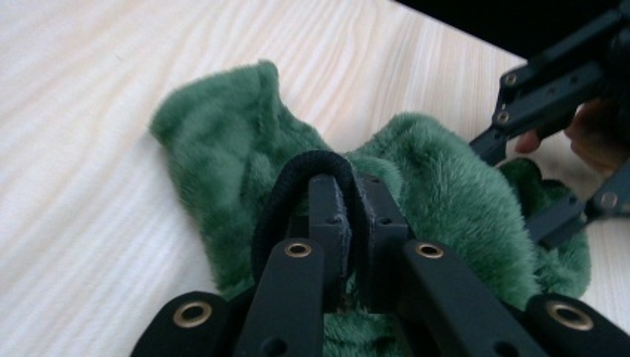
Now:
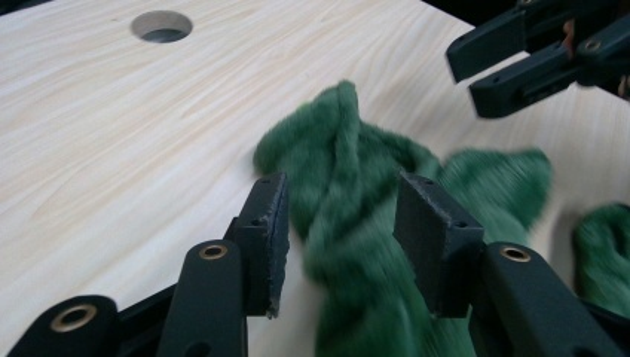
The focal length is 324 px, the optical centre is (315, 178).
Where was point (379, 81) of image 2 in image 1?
[221, 52]
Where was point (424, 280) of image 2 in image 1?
on the gripper
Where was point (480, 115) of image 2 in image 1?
moved
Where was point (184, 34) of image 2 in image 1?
out of view
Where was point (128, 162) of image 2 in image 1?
out of view
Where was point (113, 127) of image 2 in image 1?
out of view
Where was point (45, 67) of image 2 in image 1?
out of view
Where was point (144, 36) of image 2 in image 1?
out of view
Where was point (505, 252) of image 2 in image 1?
on the gripper
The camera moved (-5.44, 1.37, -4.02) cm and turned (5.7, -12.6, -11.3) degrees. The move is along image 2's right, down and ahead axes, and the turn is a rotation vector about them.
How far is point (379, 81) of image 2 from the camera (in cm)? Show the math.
In image 1: (221, 52)
Lens distortion: small
With the camera's turn undone = (221, 52) rotated by (-5.7, 12.6, 11.3) degrees = (318, 83)
Shift in x = 318 − 379 = -61 px
Pixels from centre = 318 − 315 = 3 px
Depth = (focal length × move right − pixels from centre × move ahead) ÷ shift = (324 × (-5.44) − 3 × (-4.02)) ÷ (-61) = (-1762.56 − (-12.06)) ÷ (-61) = -1750.5 ÷ (-61) = 28.7 cm
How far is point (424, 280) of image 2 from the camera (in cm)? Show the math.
In image 1: it moves with the camera, so can't triangulate
Estimated depth ≈ 8.4 cm
